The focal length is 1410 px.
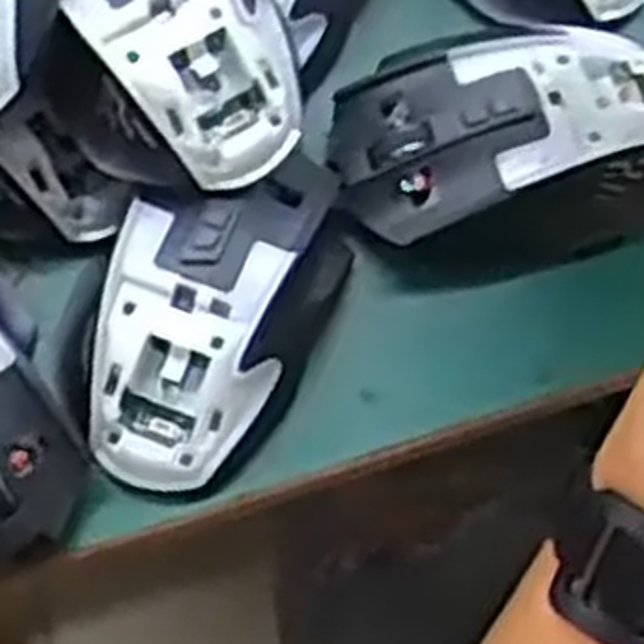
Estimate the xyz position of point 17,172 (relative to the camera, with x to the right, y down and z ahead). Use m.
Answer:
(-0.096, -0.047, 0.441)

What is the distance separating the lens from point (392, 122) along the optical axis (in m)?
0.46

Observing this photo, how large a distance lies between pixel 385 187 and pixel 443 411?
2.87 inches

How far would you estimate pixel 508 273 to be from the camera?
0.47 m

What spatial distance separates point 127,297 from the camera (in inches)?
16.68

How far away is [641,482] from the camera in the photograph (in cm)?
37.9

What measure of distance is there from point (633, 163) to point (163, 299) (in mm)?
156

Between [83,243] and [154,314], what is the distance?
0.05 meters

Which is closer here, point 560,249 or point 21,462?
point 21,462

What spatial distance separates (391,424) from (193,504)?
67mm

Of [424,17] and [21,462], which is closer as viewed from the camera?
[21,462]

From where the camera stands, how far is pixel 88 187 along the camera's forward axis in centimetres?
45.6

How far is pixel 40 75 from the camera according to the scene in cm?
43.6

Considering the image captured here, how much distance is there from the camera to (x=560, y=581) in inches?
15.43

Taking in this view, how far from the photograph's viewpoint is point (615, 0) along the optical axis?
1.626ft

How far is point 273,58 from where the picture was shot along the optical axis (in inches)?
16.87

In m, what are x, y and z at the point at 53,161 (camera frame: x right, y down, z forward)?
(-0.088, -0.052, 0.454)

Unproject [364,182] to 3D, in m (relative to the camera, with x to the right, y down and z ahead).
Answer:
(0.014, -0.045, 0.453)

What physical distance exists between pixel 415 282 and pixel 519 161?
0.178ft

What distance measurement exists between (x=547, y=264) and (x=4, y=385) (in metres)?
0.18
